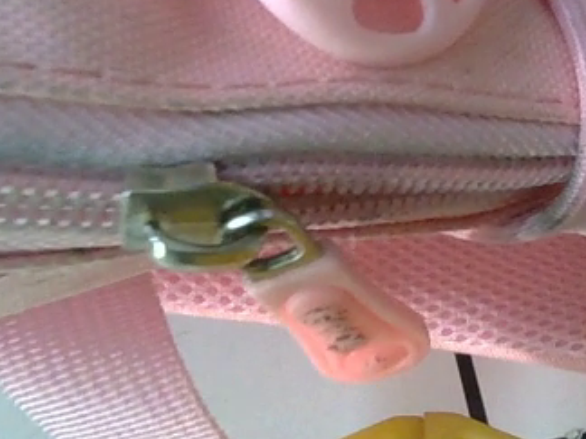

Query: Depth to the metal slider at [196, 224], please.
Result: Around 65 mm.
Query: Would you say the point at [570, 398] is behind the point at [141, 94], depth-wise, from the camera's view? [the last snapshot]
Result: Yes.
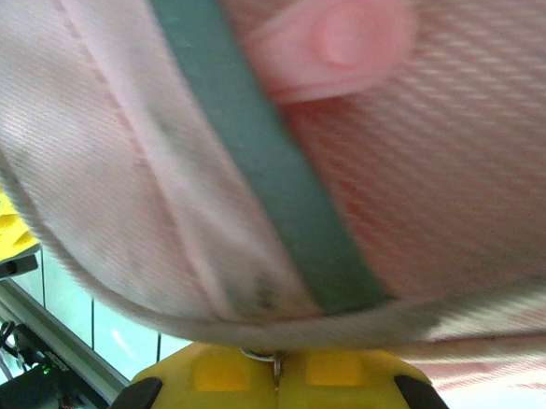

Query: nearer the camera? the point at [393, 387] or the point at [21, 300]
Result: The point at [393, 387].
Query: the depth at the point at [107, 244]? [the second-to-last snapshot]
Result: Around 68 mm.
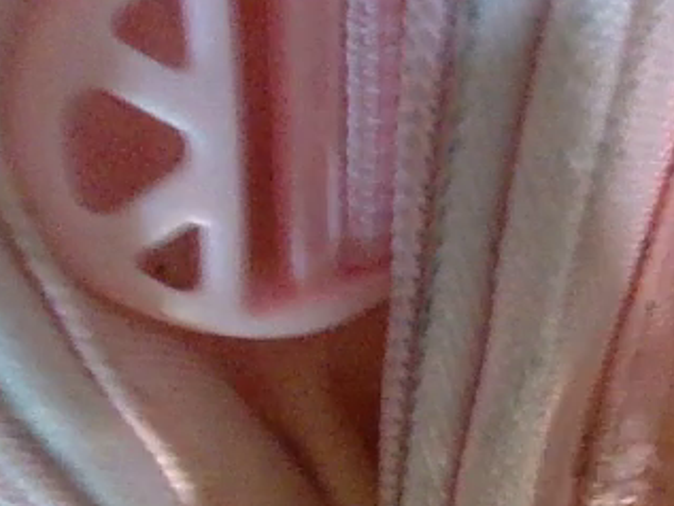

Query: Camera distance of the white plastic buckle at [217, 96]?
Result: Around 76 mm.
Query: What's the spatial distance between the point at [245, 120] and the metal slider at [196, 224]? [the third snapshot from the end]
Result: Around 10 mm.
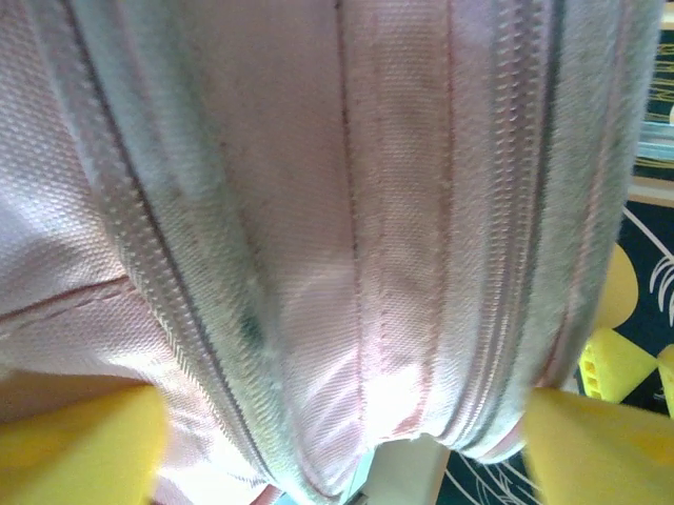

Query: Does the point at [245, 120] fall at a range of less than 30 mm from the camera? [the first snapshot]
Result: No.
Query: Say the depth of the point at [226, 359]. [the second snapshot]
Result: Around 71 mm.
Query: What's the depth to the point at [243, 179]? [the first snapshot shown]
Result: Around 64 mm.
